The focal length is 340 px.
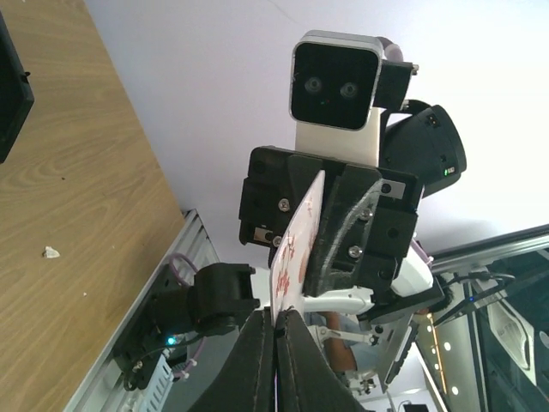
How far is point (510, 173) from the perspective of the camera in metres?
0.690

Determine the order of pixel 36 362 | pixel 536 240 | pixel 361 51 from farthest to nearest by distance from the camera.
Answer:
pixel 536 240 > pixel 36 362 > pixel 361 51

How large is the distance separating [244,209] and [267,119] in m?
0.478

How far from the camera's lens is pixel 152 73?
2.057 ft

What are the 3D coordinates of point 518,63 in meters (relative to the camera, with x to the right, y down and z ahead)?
(0.441, -0.262, 0.598)

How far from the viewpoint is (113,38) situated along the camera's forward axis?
0.605 m

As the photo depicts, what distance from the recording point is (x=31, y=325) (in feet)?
0.985

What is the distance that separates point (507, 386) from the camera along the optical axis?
3.287 metres

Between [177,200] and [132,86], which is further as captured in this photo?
[177,200]

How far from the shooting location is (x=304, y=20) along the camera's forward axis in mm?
587

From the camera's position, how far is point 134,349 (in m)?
0.414

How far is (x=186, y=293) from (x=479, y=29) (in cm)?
65.0

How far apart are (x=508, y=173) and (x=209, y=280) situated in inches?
25.34

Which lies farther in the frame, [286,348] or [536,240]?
[536,240]

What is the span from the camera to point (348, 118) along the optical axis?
0.177 m

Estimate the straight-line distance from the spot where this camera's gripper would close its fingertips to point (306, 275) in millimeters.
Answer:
31

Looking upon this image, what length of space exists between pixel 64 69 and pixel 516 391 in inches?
166.44

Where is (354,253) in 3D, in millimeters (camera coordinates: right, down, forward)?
(43, 23, 177)

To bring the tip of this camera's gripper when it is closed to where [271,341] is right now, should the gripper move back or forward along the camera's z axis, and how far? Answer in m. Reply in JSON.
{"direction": "back", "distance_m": 0.021}

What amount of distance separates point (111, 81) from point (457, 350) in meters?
4.095

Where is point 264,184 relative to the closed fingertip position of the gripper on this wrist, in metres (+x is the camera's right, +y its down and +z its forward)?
(-0.006, -0.049, 0.104)

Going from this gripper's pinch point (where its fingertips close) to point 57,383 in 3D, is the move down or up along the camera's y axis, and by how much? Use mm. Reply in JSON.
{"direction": "down", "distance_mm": 128}

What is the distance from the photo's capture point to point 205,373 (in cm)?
59.1

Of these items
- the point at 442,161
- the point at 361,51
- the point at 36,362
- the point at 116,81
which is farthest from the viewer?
the point at 116,81

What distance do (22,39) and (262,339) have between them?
48.6 cm

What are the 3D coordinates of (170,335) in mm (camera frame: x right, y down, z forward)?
(-143, 174, 466)

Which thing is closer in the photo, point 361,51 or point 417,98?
point 361,51
